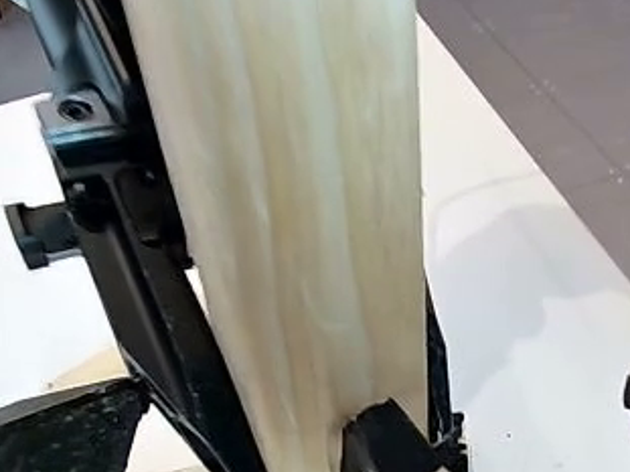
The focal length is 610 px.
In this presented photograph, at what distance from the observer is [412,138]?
0.320ft

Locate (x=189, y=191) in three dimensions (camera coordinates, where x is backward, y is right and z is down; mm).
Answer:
(-96, -19, -6)

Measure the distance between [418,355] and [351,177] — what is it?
36 millimetres

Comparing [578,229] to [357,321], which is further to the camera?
[578,229]

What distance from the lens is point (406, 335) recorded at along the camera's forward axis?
0.107 m

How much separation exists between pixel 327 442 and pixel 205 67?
6.5 cm

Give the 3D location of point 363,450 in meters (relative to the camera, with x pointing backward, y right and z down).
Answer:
(-0.099, 0.008, 0.036)

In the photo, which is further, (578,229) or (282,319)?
(578,229)

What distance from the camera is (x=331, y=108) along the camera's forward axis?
3.59 inches

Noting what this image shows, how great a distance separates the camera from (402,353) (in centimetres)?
10.8

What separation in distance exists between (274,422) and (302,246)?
0.114 ft

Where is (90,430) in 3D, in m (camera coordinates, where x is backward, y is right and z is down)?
(-0.082, -0.030, 0.026)

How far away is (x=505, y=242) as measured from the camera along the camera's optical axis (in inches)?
14.41

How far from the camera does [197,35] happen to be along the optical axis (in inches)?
3.40

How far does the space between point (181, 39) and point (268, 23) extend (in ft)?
0.037

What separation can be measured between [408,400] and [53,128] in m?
0.096

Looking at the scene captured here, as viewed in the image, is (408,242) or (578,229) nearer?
(408,242)

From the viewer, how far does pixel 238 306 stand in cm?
10.1

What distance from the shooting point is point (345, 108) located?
0.301 ft

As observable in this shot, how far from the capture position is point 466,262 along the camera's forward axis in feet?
1.176

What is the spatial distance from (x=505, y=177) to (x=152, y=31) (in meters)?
0.360
